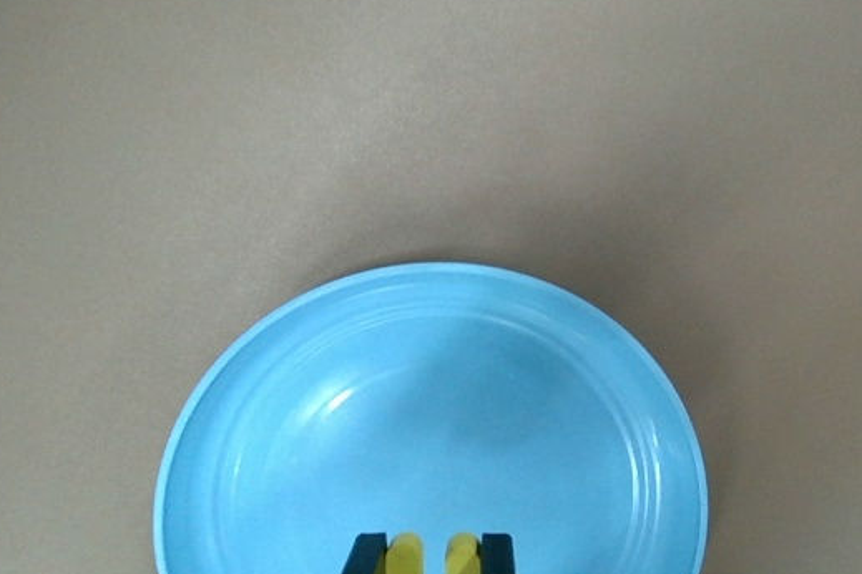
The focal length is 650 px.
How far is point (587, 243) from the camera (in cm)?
23.9
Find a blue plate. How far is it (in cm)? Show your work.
Location: (435, 398)
Opposite edges: (164, 452), (697, 450)
Apparent size = √((697 − 164)² + (452 − 450)²) = 533 px
True size ≈ 18.7 cm
Depth = focal length × true size ÷ apparent size = 650 × 18.7 ÷ 533 = 22.8 cm
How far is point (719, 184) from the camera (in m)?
0.24
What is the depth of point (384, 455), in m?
0.24
